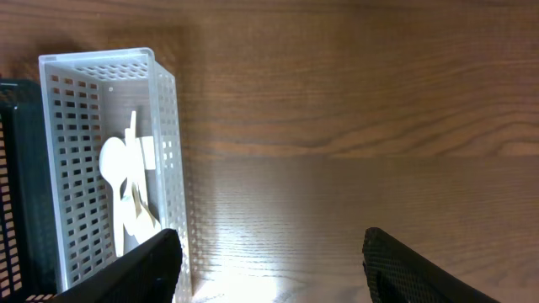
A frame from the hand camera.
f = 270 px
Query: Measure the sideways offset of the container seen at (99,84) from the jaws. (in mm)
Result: Left 227mm
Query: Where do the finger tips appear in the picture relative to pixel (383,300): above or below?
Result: Above
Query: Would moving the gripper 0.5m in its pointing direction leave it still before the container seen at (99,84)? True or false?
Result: False
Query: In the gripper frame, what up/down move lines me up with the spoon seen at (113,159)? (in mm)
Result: Down 93mm
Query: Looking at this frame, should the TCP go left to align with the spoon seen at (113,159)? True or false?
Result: True
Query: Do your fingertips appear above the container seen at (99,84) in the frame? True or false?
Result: False
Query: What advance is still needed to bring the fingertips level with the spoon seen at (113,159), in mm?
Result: 256mm
